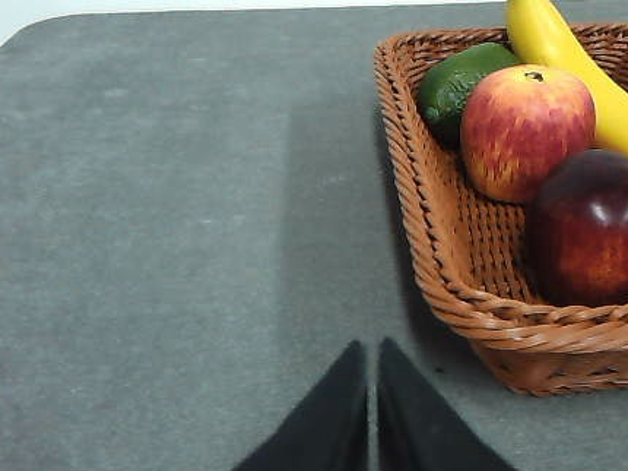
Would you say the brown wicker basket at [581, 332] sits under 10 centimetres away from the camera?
no
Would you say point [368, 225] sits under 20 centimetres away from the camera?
no
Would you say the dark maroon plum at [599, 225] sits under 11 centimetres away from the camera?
no
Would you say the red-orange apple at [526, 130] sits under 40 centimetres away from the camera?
yes
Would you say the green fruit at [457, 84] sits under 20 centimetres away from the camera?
no
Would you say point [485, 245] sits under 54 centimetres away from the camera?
yes
